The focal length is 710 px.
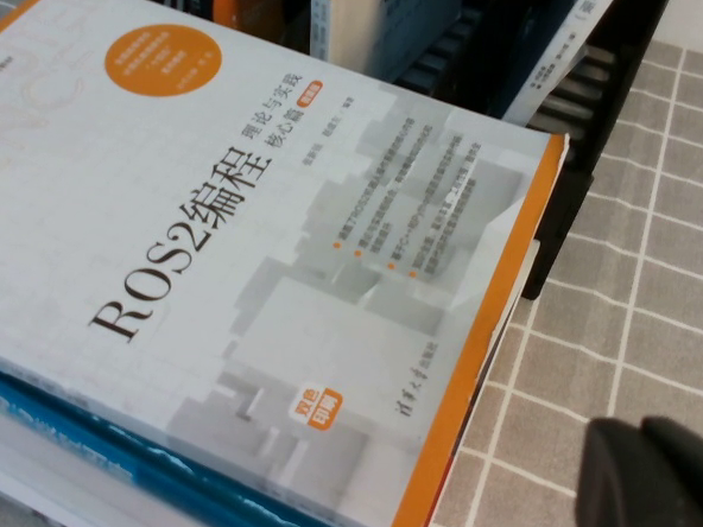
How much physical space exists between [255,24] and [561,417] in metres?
0.29

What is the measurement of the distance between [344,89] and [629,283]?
20.1 cm

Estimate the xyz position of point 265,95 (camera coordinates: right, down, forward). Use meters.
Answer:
(-0.038, -0.075, 0.321)

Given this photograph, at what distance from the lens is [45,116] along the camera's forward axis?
0.31m

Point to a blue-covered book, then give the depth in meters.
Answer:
(78, 435), 0.254 meters

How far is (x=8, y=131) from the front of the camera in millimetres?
299

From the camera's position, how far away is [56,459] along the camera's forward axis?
0.26m

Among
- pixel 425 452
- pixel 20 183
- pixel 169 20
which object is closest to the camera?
pixel 425 452

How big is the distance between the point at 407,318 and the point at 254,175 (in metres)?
0.09

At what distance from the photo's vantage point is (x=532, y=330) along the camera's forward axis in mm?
381

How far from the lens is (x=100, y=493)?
0.26m

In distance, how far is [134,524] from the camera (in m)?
0.25

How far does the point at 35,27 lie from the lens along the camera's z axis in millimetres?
344

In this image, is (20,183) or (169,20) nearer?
(20,183)

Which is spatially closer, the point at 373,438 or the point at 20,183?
the point at 373,438

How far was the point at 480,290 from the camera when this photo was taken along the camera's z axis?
26.3 centimetres

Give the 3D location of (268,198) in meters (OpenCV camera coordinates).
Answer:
(-0.033, -0.026, 0.284)

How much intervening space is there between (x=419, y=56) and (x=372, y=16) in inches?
4.33
